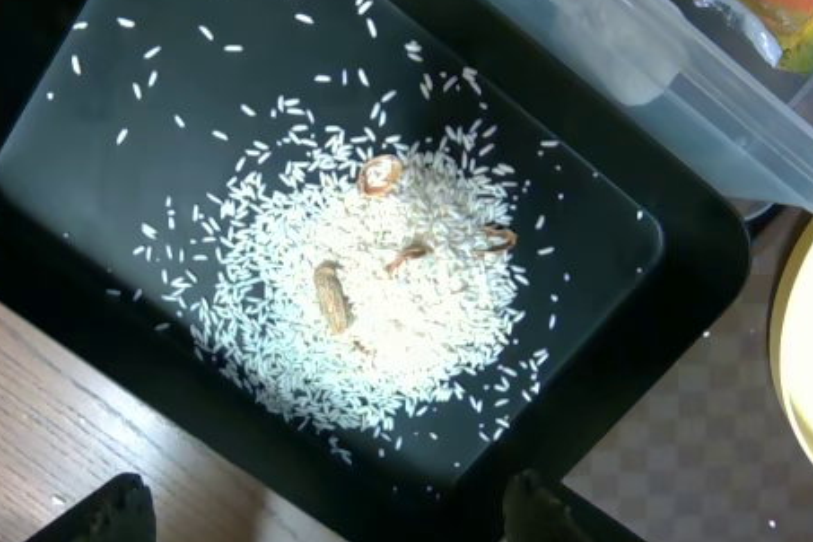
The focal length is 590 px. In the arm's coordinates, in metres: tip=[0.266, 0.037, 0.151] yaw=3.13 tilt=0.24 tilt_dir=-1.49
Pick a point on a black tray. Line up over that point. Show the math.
Black tray: at (26, 198)
Going straight down, the gripper lands at: (330, 299)
Gap right in the picture: about -0.130 m
Gap up in the picture: about 0.039 m
Picture right, in the arm's axes = (cos(yaw), sin(yaw)) = (cos(3.13), sin(3.13)) = (-1.000, 0.012)
Picture up, in the arm's axes = (-sin(yaw), cos(yaw)) = (-0.012, -1.000)
Move = gap right * picture right + gap up * picture up = -0.130 * (-1.000, 0.012) + 0.039 * (-0.012, -1.000) = (0.130, -0.041) m
New position = tip + move = (0.266, 0.037) + (0.130, -0.041) = (0.396, -0.004) m
Distance to move = sqrt(0.130^2 + (-0.041)^2) = 0.136 m
Lined up to begin with (within 0.02 m)? 0.136 >= 0.02, so no
